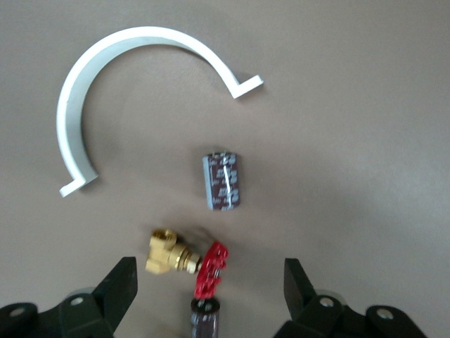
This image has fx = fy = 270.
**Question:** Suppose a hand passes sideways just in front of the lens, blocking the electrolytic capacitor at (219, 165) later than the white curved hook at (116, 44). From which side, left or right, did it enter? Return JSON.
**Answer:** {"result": "left"}

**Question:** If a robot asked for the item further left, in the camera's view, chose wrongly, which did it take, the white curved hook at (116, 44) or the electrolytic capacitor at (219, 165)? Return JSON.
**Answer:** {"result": "the electrolytic capacitor"}

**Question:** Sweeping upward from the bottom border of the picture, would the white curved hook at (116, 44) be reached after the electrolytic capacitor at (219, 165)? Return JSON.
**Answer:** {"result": "yes"}

